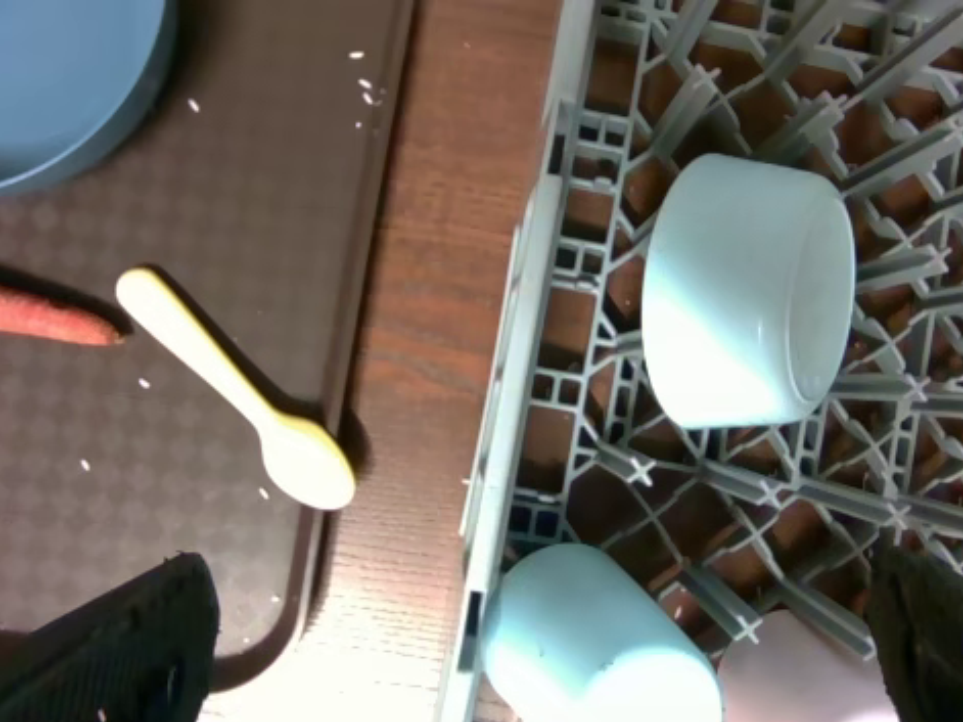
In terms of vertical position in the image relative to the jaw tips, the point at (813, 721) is further down.
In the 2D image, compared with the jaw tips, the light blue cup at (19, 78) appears higher.
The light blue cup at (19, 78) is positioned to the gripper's left.
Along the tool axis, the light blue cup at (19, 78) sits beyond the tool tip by 29 centimeters.
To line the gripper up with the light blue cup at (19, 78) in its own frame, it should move 26 centimeters to the left and 7 centimeters up.
